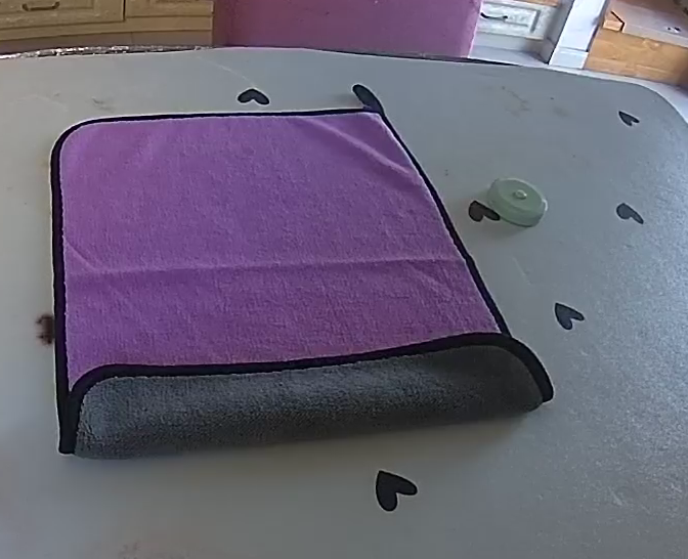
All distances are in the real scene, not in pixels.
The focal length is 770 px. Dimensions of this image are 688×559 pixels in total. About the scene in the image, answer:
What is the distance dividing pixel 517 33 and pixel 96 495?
2539mm

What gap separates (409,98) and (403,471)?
0.416m

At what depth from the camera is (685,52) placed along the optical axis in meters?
2.748

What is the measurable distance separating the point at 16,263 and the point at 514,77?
22.50 inches

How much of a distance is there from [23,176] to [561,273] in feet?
1.394

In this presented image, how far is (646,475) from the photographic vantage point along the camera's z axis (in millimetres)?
470

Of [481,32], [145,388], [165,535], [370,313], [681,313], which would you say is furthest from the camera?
[481,32]

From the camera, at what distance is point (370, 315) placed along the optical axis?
20.07 inches

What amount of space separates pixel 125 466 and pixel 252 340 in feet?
0.383

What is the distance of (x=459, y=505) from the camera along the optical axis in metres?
0.425

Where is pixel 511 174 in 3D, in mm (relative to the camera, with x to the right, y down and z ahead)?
(151, -97, 679)

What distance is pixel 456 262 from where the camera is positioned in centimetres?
56.8

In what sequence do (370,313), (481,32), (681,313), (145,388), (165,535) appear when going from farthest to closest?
(481,32)
(681,313)
(370,313)
(145,388)
(165,535)

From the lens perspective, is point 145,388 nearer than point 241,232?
Yes

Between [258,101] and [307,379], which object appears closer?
[307,379]

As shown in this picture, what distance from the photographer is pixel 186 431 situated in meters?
0.407

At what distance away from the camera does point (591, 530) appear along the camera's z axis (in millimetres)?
430

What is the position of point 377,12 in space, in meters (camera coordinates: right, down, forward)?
(0.102, -0.752, 2.062)

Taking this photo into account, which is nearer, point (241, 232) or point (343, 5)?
point (241, 232)

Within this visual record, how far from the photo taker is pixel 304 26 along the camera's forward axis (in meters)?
2.011

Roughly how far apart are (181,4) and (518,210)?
1832mm

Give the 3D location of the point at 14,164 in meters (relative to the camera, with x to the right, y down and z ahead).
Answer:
(-0.254, -0.097, 0.558)

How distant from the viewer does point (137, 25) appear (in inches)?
85.09
